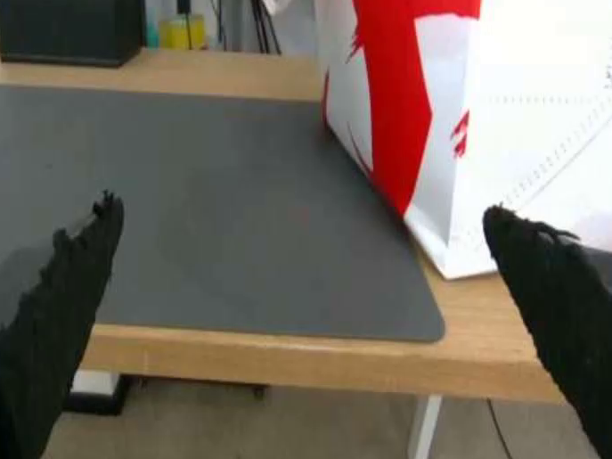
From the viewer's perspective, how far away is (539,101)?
28.5cm

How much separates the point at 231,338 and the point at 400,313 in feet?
0.355

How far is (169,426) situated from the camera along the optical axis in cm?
122.5

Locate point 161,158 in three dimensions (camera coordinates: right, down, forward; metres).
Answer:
(-0.145, -0.054, 0.426)

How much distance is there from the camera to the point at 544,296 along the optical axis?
0.343 feet

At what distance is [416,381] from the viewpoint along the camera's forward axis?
27.0cm

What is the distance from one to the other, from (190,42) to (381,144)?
833 millimetres

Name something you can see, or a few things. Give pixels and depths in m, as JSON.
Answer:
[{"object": "black tissue box", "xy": [65, 17], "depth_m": 0.653}, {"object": "white-and-red takeout bag", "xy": [534, 71], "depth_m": 0.278}]

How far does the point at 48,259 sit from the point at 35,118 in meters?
0.492

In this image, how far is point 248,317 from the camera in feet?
0.877

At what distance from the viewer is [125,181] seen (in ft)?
1.260

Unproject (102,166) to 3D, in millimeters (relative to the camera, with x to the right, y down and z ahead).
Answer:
(-197, -46, 405)

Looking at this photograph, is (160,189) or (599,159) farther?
(160,189)

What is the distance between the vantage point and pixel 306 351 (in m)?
0.258

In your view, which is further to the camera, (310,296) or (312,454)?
(312,454)

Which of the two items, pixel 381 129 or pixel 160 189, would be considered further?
pixel 160 189

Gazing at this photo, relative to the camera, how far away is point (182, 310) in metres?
0.267

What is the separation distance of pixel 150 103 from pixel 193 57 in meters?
0.249
